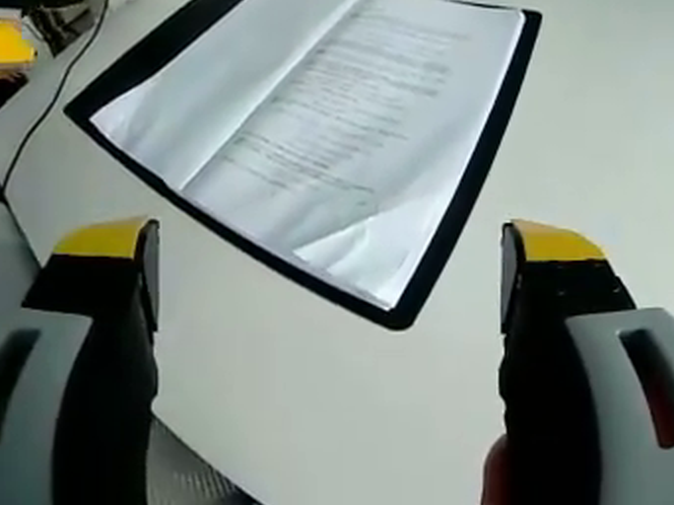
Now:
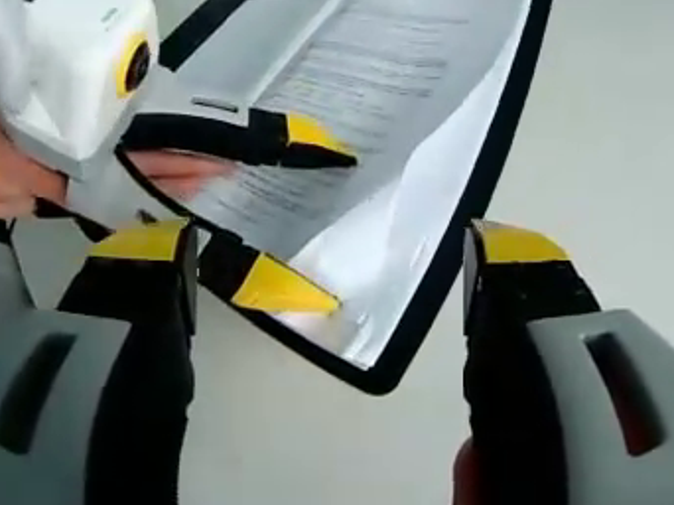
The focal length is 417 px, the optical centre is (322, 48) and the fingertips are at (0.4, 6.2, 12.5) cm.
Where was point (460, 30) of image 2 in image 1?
[461, 44]
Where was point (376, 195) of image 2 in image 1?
[396, 172]
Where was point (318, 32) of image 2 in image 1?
[333, 30]
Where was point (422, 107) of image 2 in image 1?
[430, 103]
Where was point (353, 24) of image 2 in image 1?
[366, 27]
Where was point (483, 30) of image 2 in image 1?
[482, 47]
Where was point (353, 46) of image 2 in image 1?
[366, 46]
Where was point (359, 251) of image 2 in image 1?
[375, 225]
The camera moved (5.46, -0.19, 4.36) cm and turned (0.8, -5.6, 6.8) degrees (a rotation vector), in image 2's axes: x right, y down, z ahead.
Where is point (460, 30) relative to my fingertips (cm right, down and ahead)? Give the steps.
Same point in image 1: (461, 44)
Lens distortion: small
With the camera's turn undone = (461, 44) rotated by (-0.8, 5.6, -6.8) degrees = (507, 30)
Parallax in x = 507 - 460 = 47 px
Pixels from centre = 507 - 322 = 185 px
Depth = (focal length × move right - pixels from centre × move ahead) / parallax = (417 × 5.46 - 185 × 4.36) / 47 = (2276.82 - 806.6) / 47 = 1470.22 / 47 = 31.3 cm
Right of the camera ≈ 10.8 cm
Down from the camera ≈ -1.4 cm
From the fingertips = (right, down, depth) - fingertips = (10.8, -1.4, 31.3) - (0.4, 6.2, 12.5) = (10.4, -7.6, 18.8) cm
Would the fingertips close on that exact spot? no
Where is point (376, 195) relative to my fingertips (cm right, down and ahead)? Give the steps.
Same point in image 1: (396, 172)
Lens distortion: small
With the camera's turn undone = (396, 172) rotated by (-0.8, 5.6, -6.8) degrees = (454, 169)
Parallax in x = 454 - 376 = 78 px
Pixels from centre = 454 - 322 = 132 px
Depth = (focal length × move right - pixels from centre × move ahead) / parallax = (417 × 5.46 - 132 × 4.36) / 78 = (2276.82 - 575.52) / 78 = 1701.3 / 78 = 21.8 cm
Right of the camera ≈ 3.0 cm
Down from the camera ≈ 8.1 cm
From the fingertips = (right, down, depth) - fingertips = (3.0, 8.1, 21.8) - (0.4, 6.2, 12.5) = (2.6, 1.9, 9.3) cm
Would the fingertips close on that exact spot? no
